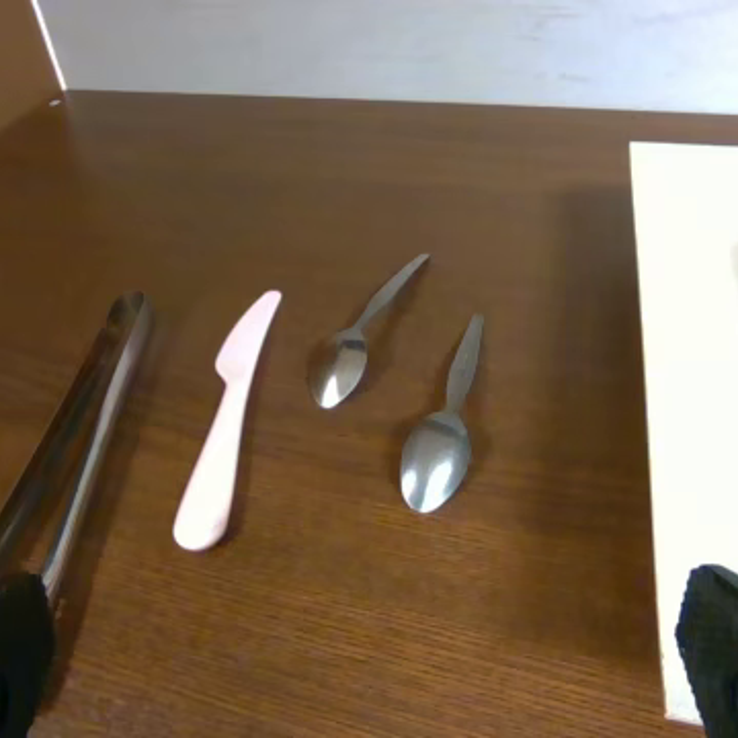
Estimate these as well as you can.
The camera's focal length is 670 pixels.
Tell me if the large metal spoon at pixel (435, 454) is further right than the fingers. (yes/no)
Yes.
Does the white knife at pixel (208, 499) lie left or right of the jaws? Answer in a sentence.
The side of the gripper that the white knife is on is the left.
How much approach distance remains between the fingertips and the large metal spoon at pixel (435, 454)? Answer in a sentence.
The forward offset of the large metal spoon at pixel (435, 454) from the gripper's fingertips along the gripper's axis is 0.160 m.
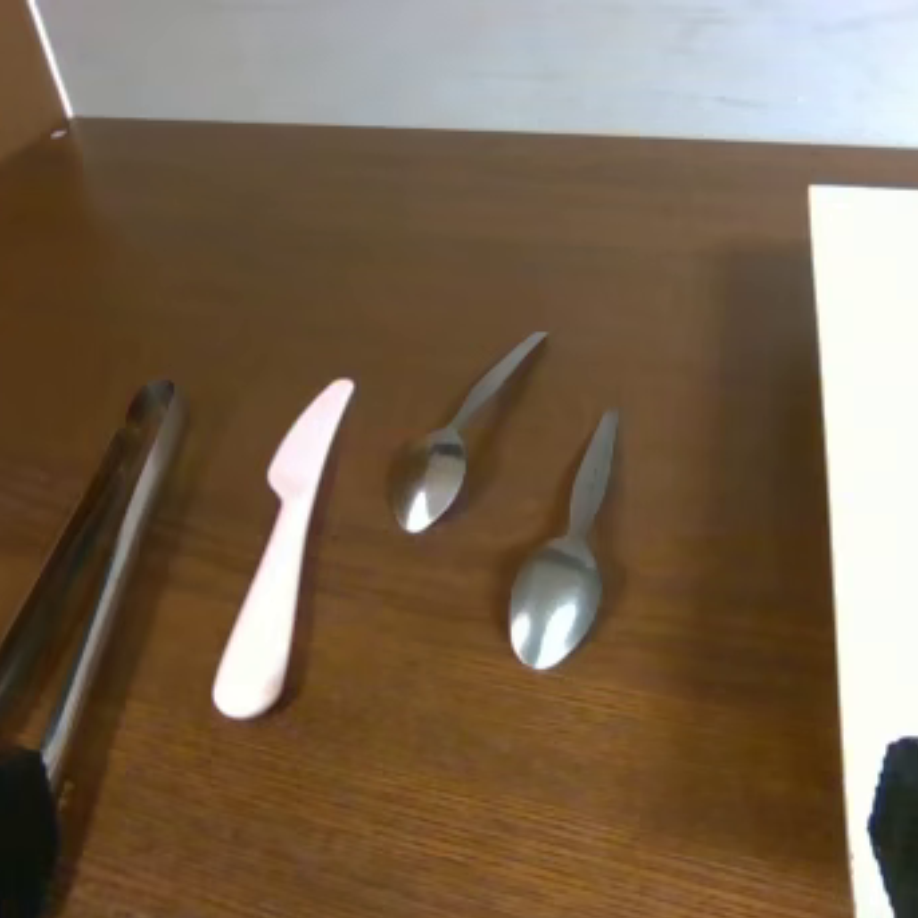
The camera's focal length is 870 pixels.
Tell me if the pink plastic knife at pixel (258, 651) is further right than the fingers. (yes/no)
No.
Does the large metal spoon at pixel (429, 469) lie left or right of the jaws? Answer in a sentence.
The side of the gripper that the large metal spoon at pixel (429, 469) is on is the left.
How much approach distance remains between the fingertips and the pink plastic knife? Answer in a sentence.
The forward offset of the pink plastic knife from the gripper's fingertips along the gripper's axis is 0.154 m.
